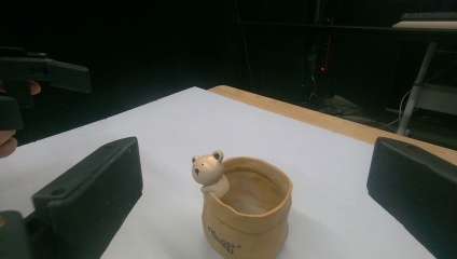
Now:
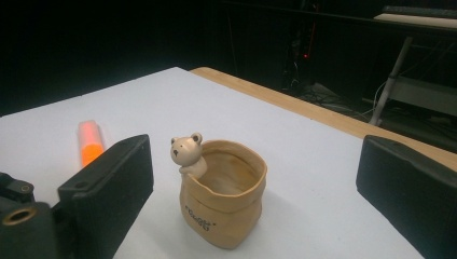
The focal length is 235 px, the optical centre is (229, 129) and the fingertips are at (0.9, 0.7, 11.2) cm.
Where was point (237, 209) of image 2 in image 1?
[263, 230]
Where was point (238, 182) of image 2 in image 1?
[262, 201]
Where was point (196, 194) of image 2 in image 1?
[219, 214]
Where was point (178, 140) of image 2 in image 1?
[199, 159]
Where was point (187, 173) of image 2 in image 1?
[208, 192]
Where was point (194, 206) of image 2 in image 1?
[217, 227]
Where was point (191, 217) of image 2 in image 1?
[214, 239]
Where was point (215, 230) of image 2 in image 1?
[239, 253]
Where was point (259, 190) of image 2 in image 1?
[284, 209]
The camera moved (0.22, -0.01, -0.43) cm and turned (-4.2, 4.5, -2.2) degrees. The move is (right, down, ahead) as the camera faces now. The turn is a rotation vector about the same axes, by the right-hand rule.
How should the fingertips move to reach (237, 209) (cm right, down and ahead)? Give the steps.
Match in image 1: (263, 230)
Lens distortion: small
Corrected for the turn = (263, 230) rotated by (4.2, -4.5, 2.2) degrees = (240, 210)
Shift in x = 240 - 237 = 3 px, too small to triangulate
Depth by eye ≈ 19.2 cm
Right of the camera = (x - centre x) * depth / focal length = (237 - 229) * 19.2 / 235 = 0.7 cm
Down from the camera = (y - centre y) * depth / focal length = (209 - 129) * 19.2 / 235 = 6.5 cm
Offset = (right, down, depth) - fingertips = (0.7, 6.5, 19.2) - (0.9, 0.7, 11.2) = (-0.2, 5.8, 8.0) cm
Between the fingers? no
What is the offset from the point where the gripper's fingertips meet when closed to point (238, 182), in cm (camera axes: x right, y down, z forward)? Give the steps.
Match in image 1: (262, 201)
Lens distortion: small
Corrected for the turn = (262, 201) rotated by (4.2, -4.5, 2.2) degrees = (241, 183)
Shift in x = 241 - 238 = 3 px, too small to triangulate
Depth by eye ≈ 25.8 cm
Right of the camera = (x - centre x) * depth / focal length = (238 - 229) * 25.8 / 235 = 1.0 cm
Down from the camera = (y - centre y) * depth / focal length = (182 - 129) * 25.8 / 235 = 5.8 cm
Offset = (right, down, depth) - fingertips = (1.0, 5.8, 25.8) - (0.9, 0.7, 11.2) = (0.1, 5.1, 14.6) cm
Between the fingers? no
